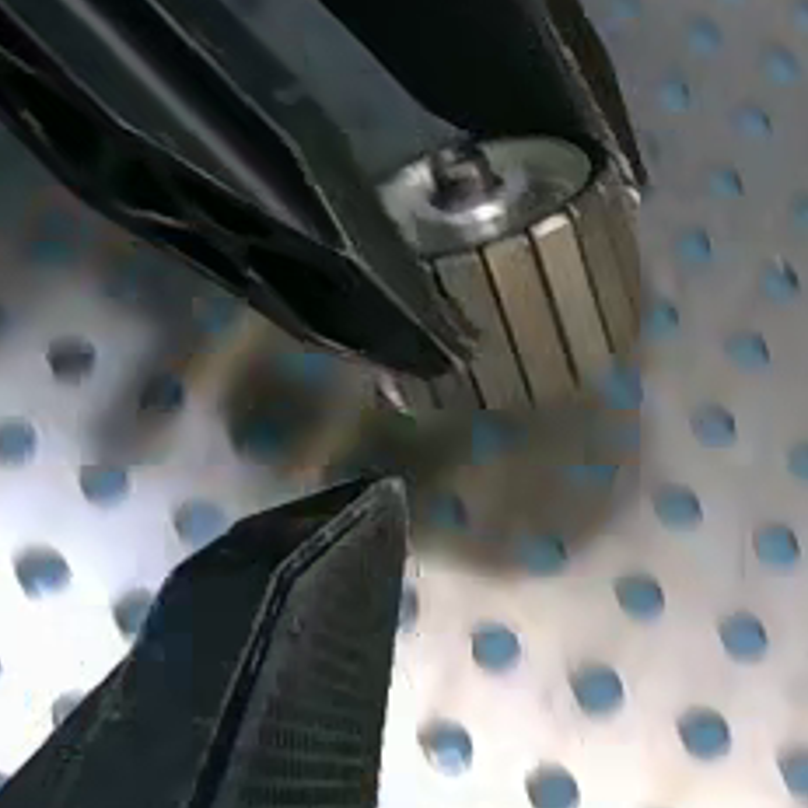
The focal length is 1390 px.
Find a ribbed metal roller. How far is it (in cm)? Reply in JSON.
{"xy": [519, 225], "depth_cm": 16.5}
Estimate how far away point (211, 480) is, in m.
0.194
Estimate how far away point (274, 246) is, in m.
0.141
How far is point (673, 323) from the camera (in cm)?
21.7
